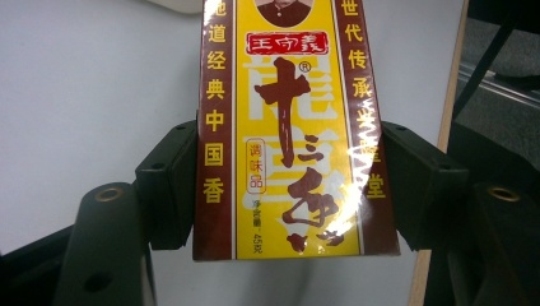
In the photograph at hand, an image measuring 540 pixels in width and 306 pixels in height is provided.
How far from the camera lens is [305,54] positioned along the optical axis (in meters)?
0.09

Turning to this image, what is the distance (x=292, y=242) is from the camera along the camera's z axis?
0.234ft

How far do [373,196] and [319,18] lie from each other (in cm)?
6.0

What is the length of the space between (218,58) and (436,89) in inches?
5.99

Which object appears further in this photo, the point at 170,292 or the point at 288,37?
the point at 170,292

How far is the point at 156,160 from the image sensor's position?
66 millimetres

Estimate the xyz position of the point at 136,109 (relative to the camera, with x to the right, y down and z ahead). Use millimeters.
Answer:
(-76, -25, 157)

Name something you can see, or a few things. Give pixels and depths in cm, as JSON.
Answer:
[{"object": "box", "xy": [289, 128], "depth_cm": 7.9}]

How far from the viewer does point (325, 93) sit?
0.273ft

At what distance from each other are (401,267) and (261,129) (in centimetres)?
10.2

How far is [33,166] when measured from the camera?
0.14 m

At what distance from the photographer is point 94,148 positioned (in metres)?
0.14

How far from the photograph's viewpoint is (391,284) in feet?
0.41

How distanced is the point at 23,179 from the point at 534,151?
1.28m

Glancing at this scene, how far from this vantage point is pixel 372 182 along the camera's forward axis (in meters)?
0.08

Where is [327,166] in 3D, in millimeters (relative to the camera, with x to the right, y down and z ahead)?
(16, 4, 77)

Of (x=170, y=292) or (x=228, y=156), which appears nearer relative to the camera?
(x=228, y=156)

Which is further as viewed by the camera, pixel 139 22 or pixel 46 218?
pixel 139 22
